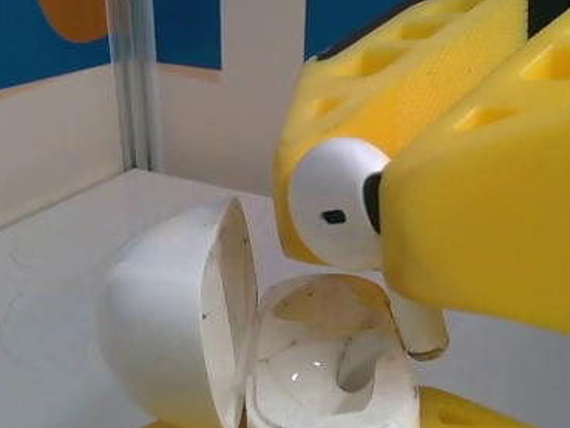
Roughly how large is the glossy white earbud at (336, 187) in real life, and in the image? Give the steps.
True size ≈ 1.5 cm
Edge pixels: (331, 265), (340, 140)
Size in the image = √((340 − 331)² + (265 − 140)²) = 125 px
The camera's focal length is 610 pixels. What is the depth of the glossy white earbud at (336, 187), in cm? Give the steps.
Depth = focal length × true size / size in the image = 610 × 1.5 / 125 = 7.3 cm
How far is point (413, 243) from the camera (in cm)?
6.2
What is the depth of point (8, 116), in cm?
63.5
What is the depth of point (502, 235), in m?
0.061
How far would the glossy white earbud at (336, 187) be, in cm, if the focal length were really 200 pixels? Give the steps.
Depth = focal length × true size / size in the image = 200 × 1.5 / 125 = 2.4 cm
